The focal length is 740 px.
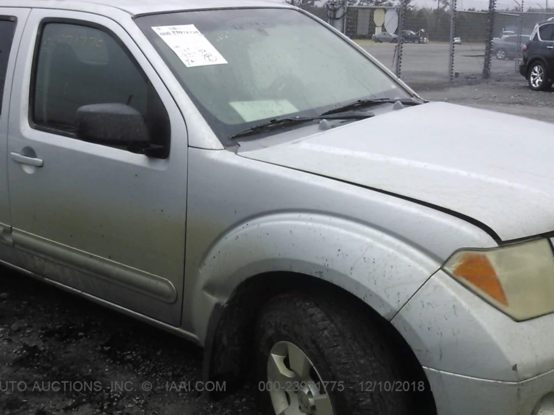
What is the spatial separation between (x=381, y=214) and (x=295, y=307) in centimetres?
49

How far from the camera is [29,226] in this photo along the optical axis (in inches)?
145

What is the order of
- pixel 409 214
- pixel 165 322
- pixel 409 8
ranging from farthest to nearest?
1. pixel 409 8
2. pixel 165 322
3. pixel 409 214

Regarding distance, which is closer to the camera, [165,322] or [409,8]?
[165,322]

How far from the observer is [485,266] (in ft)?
7.57

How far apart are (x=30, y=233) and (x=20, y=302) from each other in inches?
43.5

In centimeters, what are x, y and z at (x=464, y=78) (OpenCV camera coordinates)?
(515, -356, 2056)

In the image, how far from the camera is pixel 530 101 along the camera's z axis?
51.7ft

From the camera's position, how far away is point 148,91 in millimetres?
3132

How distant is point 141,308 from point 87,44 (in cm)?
126

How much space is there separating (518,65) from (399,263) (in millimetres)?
23201

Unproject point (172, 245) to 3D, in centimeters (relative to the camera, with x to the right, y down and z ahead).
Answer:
(-44, 16, 307)

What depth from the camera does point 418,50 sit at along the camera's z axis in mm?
29074

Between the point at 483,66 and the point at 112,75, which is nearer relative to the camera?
the point at 112,75

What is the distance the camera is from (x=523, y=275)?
92.6 inches

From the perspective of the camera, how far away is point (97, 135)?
9.74 feet

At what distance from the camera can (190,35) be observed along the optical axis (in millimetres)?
3372

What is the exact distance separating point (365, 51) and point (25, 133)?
6.48 feet

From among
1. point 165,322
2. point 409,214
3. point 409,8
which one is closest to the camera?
point 409,214

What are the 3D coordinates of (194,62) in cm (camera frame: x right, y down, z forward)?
(-36, -64, 322)

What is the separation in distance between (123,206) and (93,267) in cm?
41

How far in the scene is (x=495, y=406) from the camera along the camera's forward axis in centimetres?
229

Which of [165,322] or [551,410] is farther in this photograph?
[165,322]
